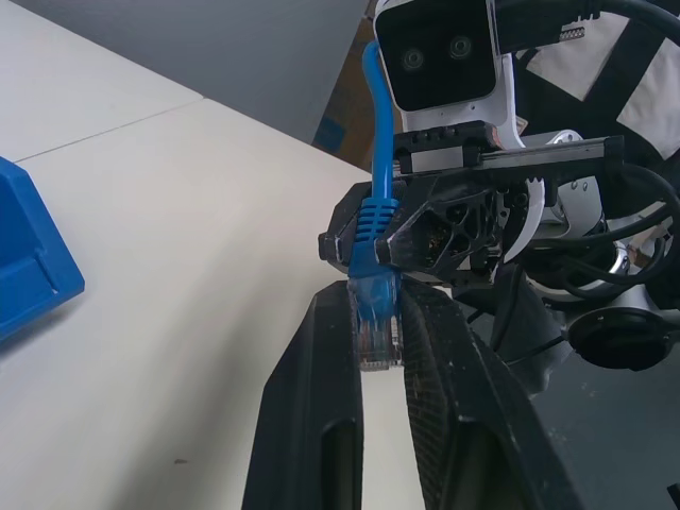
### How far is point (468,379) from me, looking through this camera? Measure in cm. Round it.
6 cm

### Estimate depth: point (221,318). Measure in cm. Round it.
28 cm

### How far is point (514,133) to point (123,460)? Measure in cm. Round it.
21 cm

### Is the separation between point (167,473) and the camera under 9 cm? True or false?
False

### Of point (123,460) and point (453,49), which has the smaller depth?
Point (453,49)

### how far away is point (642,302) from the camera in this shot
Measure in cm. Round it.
32 cm

